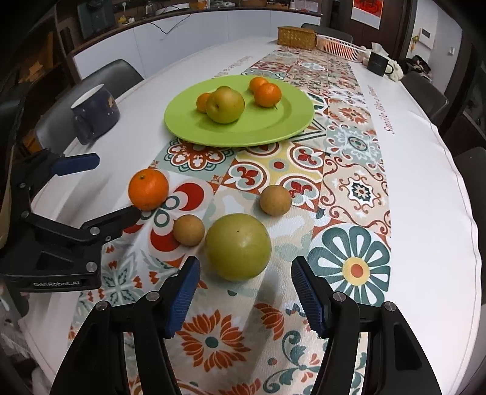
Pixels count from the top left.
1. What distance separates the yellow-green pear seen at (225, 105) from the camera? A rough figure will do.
About 198 millimeters
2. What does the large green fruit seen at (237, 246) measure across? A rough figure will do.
About 45 millimeters
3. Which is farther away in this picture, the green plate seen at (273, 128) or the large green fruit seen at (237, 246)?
The green plate
